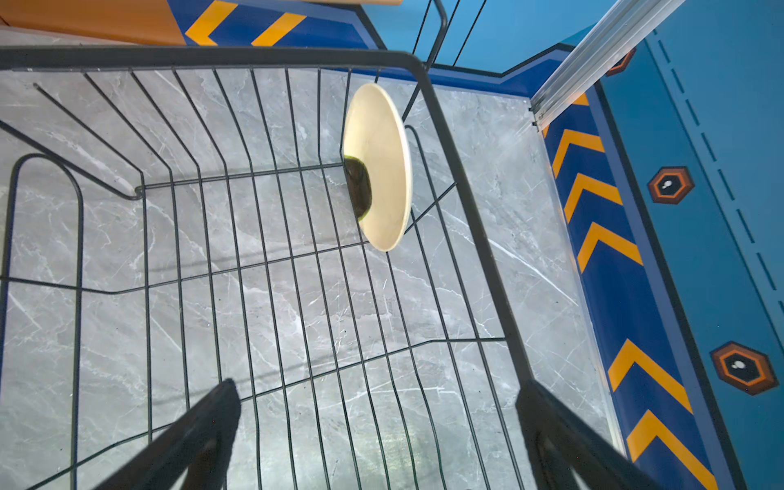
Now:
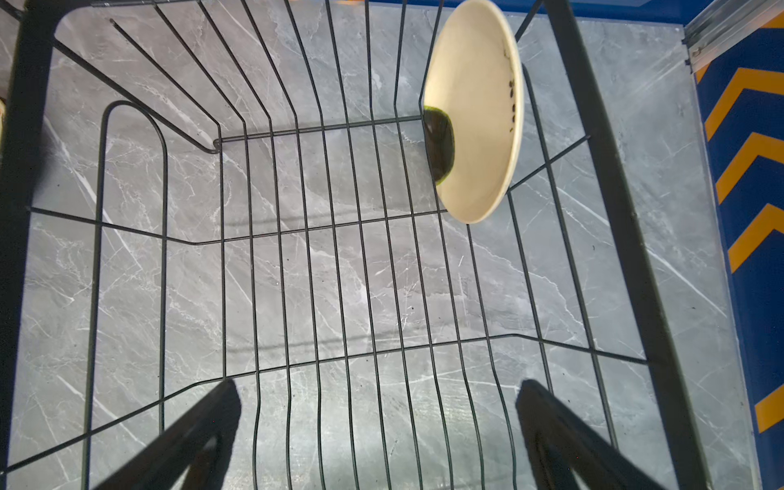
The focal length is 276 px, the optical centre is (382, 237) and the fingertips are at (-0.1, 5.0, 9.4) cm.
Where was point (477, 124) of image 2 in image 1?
[387, 171]
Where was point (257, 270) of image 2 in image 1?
[186, 314]
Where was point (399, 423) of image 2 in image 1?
[339, 442]
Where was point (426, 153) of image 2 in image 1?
[348, 194]
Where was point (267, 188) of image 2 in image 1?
[196, 231]
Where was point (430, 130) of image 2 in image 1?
[351, 174]
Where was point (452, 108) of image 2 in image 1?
[367, 158]
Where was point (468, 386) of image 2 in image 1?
[398, 394]
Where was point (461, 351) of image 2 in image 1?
[389, 363]
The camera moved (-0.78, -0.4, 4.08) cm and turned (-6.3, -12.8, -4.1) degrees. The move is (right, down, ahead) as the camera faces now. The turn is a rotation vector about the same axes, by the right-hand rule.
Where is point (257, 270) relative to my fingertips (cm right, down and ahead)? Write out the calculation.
Match in image 1: (186, 314)
Lens distortion: small, but non-square pixels can throw off triangulation
Estimated depth ≈ 28.1 cm
Right of the camera ≈ -12.7 cm
Down from the camera ≈ 3.2 cm
Offset = (right, down, depth) − fingertips = (-12.7, 3.2, 28.1) − (-0.1, 5.0, 9.4) = (-12.6, -1.8, 18.7) cm
Would closing now pinch that exact spot? no
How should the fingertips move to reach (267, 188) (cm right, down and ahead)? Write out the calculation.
Match in image 1: (196, 231)
Lens distortion: small
With the camera's turn undone = (196, 231) rotated by (6.3, 12.8, 4.1) degrees = (276, 193)
Shift in x = 276 − 267 = 9 px, too small to triangulate
Estimated depth ≈ 29.6 cm
Right of the camera ≈ -12.3 cm
Down from the camera ≈ -5.0 cm
Offset = (right, down, depth) − fingertips = (-12.3, -5.0, 29.6) − (-0.1, 5.0, 9.4) = (-12.2, -10.0, 20.2) cm
Would closing now pinch that exact spot? no
